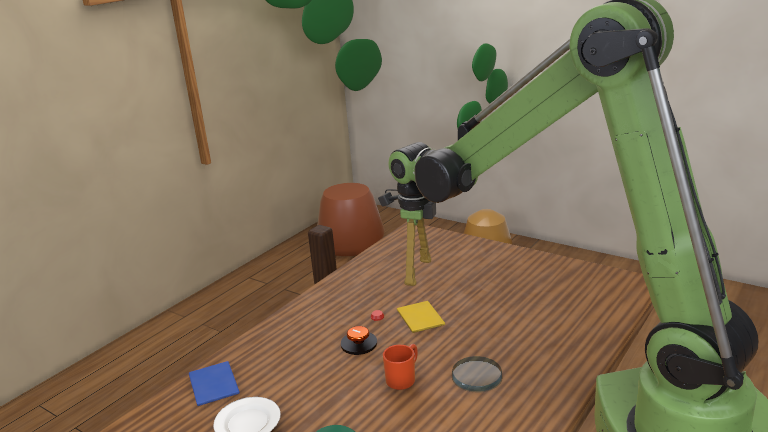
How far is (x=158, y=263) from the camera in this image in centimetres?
333.6

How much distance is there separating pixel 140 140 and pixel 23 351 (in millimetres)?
1027

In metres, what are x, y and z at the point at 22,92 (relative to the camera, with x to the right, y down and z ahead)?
(-1.402, -0.479, 2.651)

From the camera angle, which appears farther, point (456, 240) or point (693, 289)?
point (456, 240)

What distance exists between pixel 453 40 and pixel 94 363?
2.40 meters

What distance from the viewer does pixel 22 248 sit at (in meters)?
2.77

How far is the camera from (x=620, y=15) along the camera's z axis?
952 mm

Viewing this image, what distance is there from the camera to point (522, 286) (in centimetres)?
187.9

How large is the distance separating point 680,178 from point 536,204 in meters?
2.89

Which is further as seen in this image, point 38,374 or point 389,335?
point 38,374

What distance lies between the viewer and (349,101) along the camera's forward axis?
427.9cm

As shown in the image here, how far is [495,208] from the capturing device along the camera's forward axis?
3945 mm

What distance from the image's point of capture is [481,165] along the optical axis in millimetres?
1323

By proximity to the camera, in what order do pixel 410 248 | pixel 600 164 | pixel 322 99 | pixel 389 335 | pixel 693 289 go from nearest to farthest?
pixel 693 289, pixel 410 248, pixel 389 335, pixel 600 164, pixel 322 99

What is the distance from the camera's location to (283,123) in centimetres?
387.4

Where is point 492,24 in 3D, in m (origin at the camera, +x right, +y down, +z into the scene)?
(0.560, -0.989, 3.531)

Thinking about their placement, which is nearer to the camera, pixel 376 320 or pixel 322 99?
pixel 376 320

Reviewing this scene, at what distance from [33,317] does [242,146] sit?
1.33m

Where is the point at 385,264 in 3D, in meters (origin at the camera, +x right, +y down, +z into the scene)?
(0.004, 0.146, 2.051)

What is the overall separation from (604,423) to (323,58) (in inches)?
125.80

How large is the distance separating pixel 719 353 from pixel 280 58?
3.13 m

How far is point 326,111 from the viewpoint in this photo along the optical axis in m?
4.16

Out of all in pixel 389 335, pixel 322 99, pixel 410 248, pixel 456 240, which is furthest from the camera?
pixel 322 99
